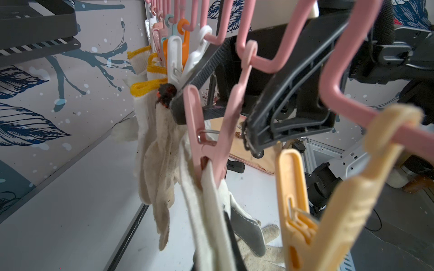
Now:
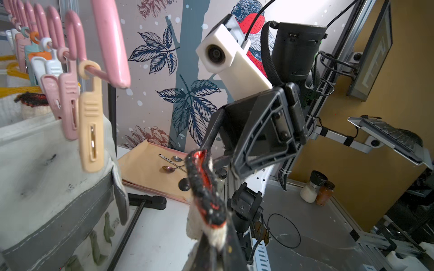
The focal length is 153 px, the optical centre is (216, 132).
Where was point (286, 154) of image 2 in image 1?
moved
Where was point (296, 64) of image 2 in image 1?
moved
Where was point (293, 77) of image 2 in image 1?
moved
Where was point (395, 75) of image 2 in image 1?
out of view
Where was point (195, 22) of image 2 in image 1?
out of view
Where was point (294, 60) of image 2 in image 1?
moved
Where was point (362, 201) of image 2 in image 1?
out of view
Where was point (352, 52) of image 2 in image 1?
out of view
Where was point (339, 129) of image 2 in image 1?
out of view
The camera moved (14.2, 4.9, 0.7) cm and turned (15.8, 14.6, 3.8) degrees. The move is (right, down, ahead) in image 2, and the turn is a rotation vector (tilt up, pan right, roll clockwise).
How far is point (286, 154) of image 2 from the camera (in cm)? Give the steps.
Same point in image 1: it moved, so can't triangulate
Depth by eye ≈ 15.2 cm
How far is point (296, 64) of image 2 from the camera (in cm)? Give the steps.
Same point in image 1: it moved, so can't triangulate
Depth by eye ≈ 19.6 cm
